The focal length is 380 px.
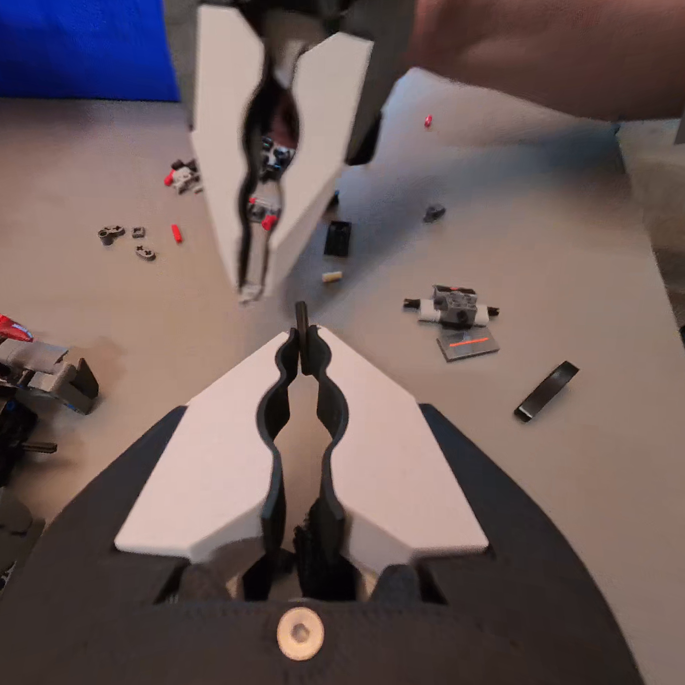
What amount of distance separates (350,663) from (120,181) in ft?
1.13

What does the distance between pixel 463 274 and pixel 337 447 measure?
0.21 m

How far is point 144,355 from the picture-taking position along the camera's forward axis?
20.8 centimetres

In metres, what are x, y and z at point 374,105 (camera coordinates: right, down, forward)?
(0.011, -0.089, 0.154)

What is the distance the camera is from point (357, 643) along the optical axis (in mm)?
46

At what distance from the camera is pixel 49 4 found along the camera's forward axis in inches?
11.23

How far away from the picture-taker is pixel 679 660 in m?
0.16

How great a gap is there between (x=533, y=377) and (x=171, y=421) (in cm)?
20.2

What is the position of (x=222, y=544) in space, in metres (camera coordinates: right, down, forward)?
(-0.021, 0.035, 0.061)

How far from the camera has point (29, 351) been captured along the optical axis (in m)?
0.17

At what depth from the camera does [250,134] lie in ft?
0.54

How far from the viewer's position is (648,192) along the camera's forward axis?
1633mm

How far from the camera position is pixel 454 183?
12.49 inches

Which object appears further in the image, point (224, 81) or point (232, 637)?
point (224, 81)

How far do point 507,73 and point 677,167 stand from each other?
198.4cm

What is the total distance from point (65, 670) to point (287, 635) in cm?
2.7

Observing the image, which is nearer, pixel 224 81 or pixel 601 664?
pixel 601 664

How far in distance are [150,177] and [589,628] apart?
34.8cm

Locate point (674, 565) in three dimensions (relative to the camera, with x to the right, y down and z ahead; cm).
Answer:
(14.5, 10.0, 17.7)

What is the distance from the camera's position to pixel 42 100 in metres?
0.34
